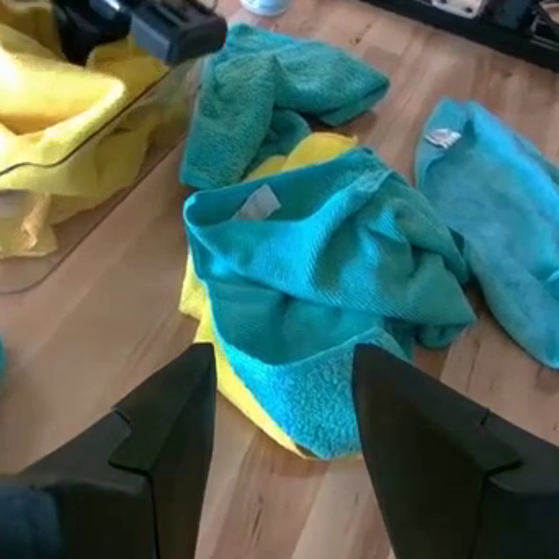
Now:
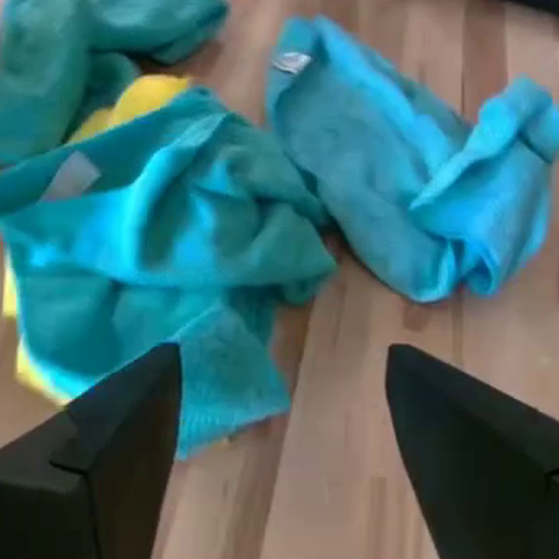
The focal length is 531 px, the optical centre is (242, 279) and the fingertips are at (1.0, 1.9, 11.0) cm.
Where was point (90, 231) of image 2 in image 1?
[268, 250]
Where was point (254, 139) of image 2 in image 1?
[412, 196]
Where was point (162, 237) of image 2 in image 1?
[331, 265]
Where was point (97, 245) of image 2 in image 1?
[273, 263]
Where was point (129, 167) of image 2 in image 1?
[304, 204]
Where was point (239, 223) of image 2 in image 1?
[398, 264]
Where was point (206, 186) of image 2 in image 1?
[374, 227]
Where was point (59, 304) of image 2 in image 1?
[240, 306]
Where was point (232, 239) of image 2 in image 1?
[392, 276]
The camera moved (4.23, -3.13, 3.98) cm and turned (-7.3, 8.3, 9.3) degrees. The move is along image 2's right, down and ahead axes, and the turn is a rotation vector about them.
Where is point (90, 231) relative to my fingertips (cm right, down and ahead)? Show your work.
In image 1: (268, 250)
Lens distortion: small
With the camera's turn undone = (268, 250) rotated by (7.3, -8.3, -9.3) degrees = (180, 184)
Shift in x = 180 - 90 = 90 px
Pixels from centre = 180 - 242 = -62 px
Depth = (focal length * move right - pixels from centre * move ahead) / shift = (531 * 4.23 - (-62) * 3.98) / 90 = (2246.13 - (-246.76)) / 90 = 2492.89 / 90 = 27.7 cm
Right of the camera = (x - centre x) * depth / focal length = (90 - 242) * 27.7 / 531 = -7.9 cm
Down from the camera = (y - centre y) * depth / focal length = (231 - 279) * 27.7 / 531 = -2.5 cm
Offset = (right, down, depth) - fingertips = (-7.9, -2.5, 27.7) - (1.0, 1.9, 11.0) = (-8.9, -4.4, 16.7) cm
If I closed now, would that point be between the fingertips? no
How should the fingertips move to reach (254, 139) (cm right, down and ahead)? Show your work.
In image 1: (412, 196)
Lens distortion: small
With the camera's turn undone = (412, 196) rotated by (7.3, -8.3, -9.3) degrees = (314, 109)
Shift in x = 314 - 254 = 60 px
Pixels from centre = 314 - 242 = 72 px
Depth = (focal length * move right - pixels from centre * move ahead) / shift = (531 * 4.23 - 72 * 3.98) / 60 = (2246.13 - 286.56) / 60 = 1959.57 / 60 = 32.7 cm
Right of the camera = (x - centre x) * depth / focal length = (254 - 242) * 32.7 / 531 = 0.7 cm
Down from the camera = (y - centre y) * depth / focal length = (139 - 279) * 32.7 / 531 = -8.6 cm
Offset = (right, down, depth) - fingertips = (0.7, -8.6, 32.7) - (1.0, 1.9, 11.0) = (-0.3, -10.5, 21.7) cm
If I closed now, would that point be between the fingertips? no
